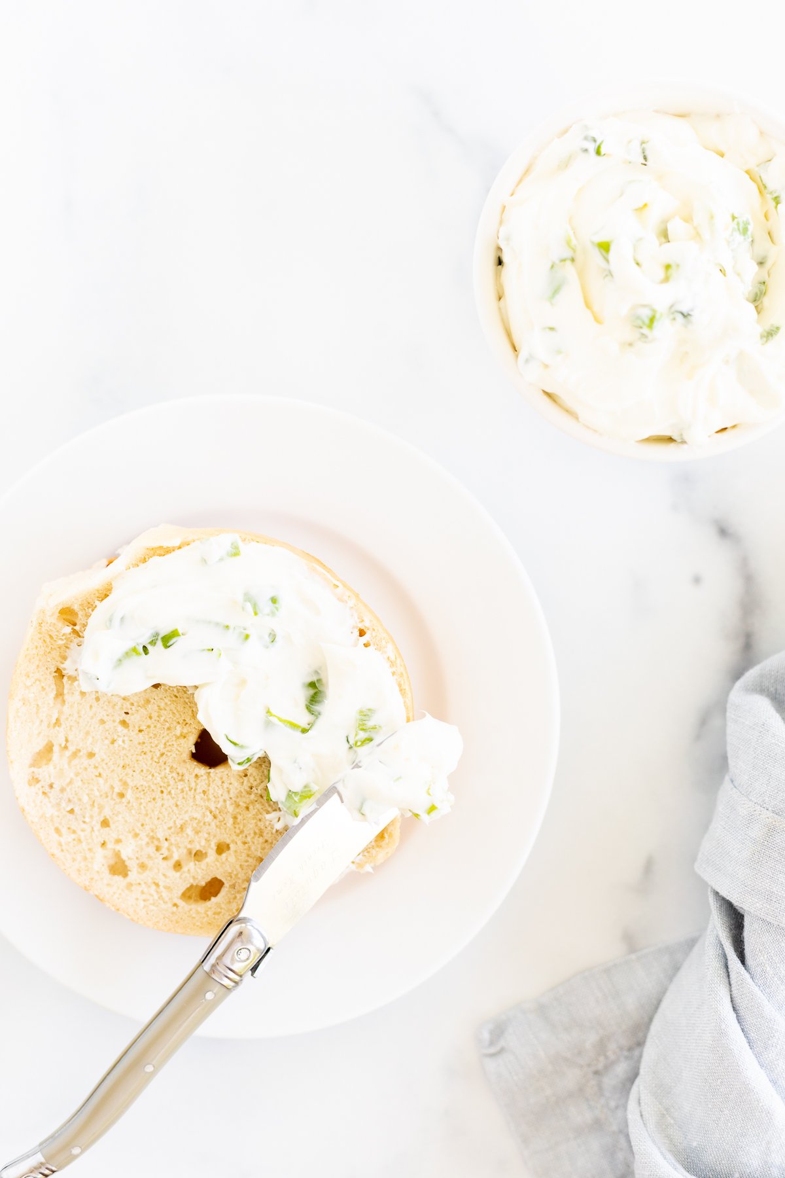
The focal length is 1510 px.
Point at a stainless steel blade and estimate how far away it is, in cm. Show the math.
Location: (306, 864)
Opposite edges: (256, 923), (391, 809)
Size in pixels = √((391 − 256)² + (923 − 809)²) = 177 px
True size ≈ 4.5 cm
Distance = focal length × true size / size in pixels = 1510 × 4.5 / 177 = 38.4 cm
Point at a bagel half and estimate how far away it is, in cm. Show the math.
Location: (146, 766)
Opposite edges: (65, 578), (216, 928)
Size in pixels = √((216 − 65)² + (928 − 578)²) = 381 px
True size ≈ 10.2 cm
Distance = focal length × true size / size in pixels = 1510 × 10.2 / 381 = 40.4 cm
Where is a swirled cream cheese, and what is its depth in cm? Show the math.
Location: (269, 675)
Opposite edges: (118, 576), (450, 795)
Size in pixels = √((450 − 118)² + (795 − 576)²) = 398 px
True size ≈ 9.9 cm
Distance = focal length × true size / size in pixels = 1510 × 9.9 / 398 = 37.6 cm
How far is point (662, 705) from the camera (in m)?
0.445
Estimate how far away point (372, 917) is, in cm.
42.5
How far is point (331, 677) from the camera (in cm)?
37.7
